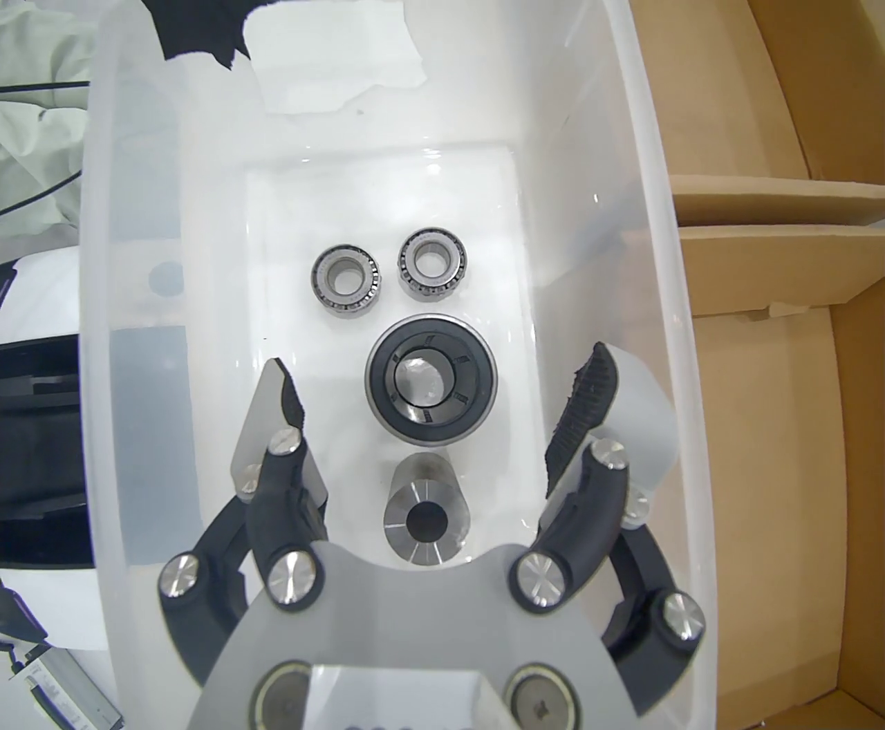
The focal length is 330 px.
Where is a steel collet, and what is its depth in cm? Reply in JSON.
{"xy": [426, 516], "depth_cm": 14.1}
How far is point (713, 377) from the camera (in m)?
0.194
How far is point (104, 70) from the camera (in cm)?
10.5
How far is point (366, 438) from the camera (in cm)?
19.1
